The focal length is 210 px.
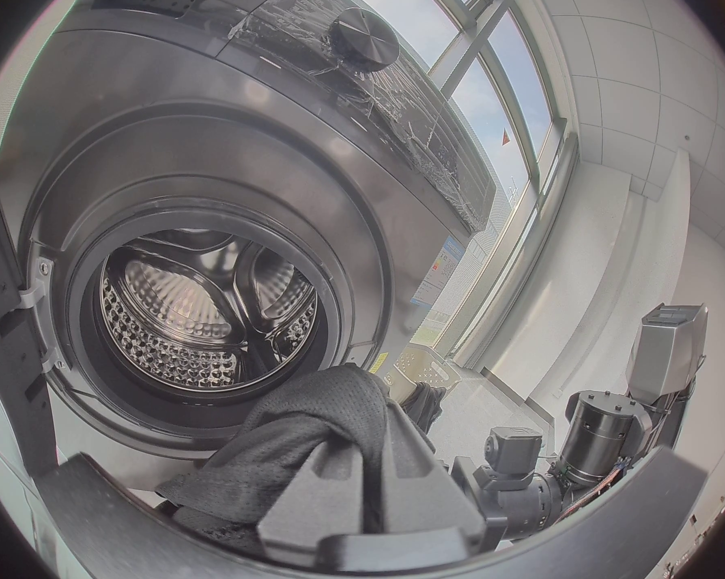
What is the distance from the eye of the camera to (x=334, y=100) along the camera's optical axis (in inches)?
5.07

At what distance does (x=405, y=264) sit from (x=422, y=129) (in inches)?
6.16

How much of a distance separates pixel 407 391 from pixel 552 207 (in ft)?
7.923

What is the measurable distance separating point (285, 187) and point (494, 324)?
2235mm

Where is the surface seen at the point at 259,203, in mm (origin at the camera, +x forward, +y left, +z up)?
(155, 85, 70)

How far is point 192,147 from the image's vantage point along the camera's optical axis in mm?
106

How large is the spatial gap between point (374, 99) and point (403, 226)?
5.20 inches

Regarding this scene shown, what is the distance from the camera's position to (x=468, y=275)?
1.786 metres

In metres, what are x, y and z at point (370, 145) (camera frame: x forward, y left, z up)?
(0.163, -0.006, 0.127)

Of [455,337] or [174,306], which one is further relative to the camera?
[455,337]

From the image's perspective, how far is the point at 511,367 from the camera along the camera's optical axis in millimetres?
1920

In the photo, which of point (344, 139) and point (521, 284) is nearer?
point (344, 139)

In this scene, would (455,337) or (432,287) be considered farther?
(455,337)

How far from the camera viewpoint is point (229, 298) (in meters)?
0.447

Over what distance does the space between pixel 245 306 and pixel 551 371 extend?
2.783 metres

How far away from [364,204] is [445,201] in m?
0.114

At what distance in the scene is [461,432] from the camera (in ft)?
3.299

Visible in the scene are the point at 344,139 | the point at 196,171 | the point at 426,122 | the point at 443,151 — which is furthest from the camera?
the point at 443,151

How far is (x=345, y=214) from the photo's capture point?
0.638 ft

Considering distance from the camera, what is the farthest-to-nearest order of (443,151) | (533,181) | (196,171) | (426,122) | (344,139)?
1. (533,181)
2. (443,151)
3. (426,122)
4. (344,139)
5. (196,171)

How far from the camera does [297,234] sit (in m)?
0.184

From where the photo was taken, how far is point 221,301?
1.451 feet

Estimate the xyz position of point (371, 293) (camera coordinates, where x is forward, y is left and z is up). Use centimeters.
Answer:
(26.7, -1.1, -0.6)
